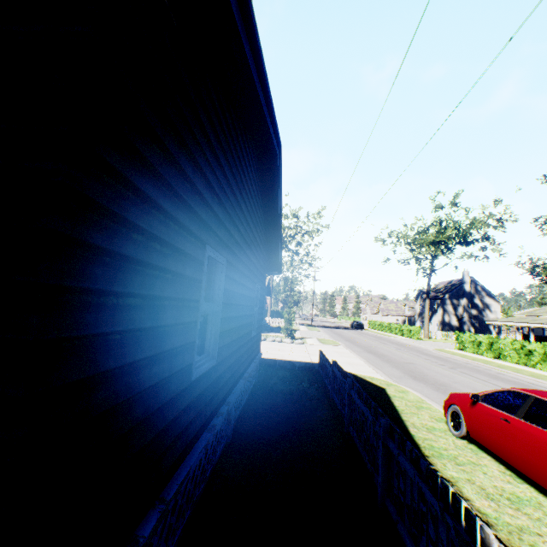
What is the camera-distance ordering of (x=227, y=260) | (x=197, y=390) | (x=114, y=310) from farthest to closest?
(x=227, y=260), (x=197, y=390), (x=114, y=310)

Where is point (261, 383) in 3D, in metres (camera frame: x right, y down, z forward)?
(-0.44, 4.14, 10.32)

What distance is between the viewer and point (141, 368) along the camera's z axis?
2.03 metres

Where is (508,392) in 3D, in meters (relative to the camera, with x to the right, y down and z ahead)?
(4.81, 2.43, 5.58)

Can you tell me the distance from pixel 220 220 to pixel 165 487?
10.2ft

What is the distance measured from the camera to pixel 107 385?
1.65 meters

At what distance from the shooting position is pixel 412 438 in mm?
6406

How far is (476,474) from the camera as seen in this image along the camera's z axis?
5059 millimetres

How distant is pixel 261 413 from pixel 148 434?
19.2 ft

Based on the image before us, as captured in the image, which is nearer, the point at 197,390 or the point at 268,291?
the point at 197,390

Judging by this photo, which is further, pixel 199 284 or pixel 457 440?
pixel 457 440

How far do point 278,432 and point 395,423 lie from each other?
322 cm

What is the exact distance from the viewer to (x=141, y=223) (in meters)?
1.90

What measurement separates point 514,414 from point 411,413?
3.27 metres

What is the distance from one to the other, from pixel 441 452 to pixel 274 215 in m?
7.36

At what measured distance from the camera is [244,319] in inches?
261

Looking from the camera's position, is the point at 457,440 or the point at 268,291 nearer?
the point at 457,440

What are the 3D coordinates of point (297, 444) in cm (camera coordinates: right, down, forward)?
(51, 368, 590)

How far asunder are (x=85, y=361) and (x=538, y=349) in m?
26.4

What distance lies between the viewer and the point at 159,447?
243cm

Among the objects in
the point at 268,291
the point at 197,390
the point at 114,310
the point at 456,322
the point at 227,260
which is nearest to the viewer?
the point at 114,310

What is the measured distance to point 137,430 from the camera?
2033 mm

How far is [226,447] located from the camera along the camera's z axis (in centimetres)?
554
